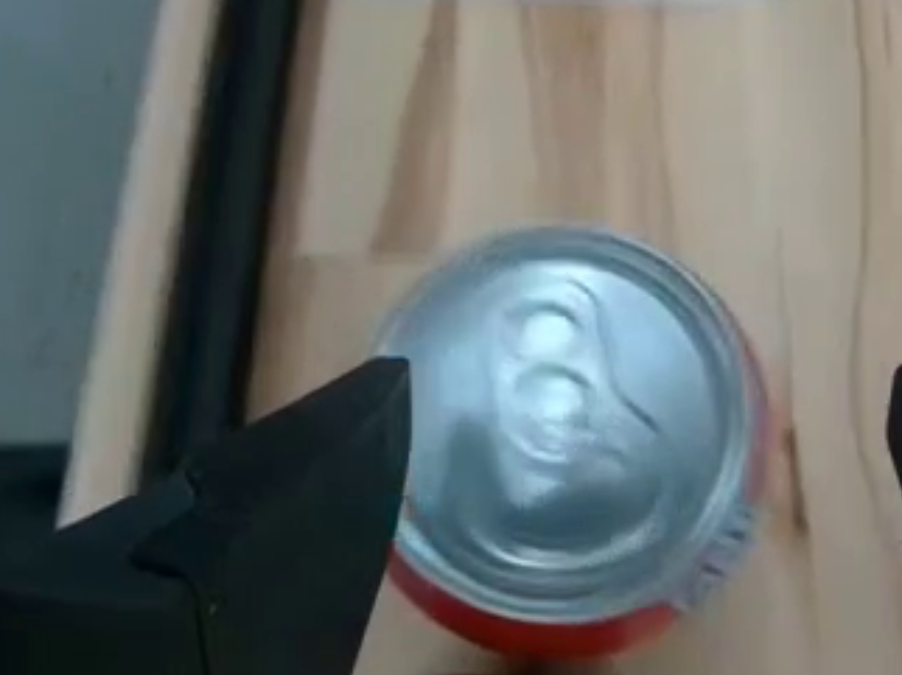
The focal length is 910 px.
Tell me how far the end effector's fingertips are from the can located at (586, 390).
17 millimeters
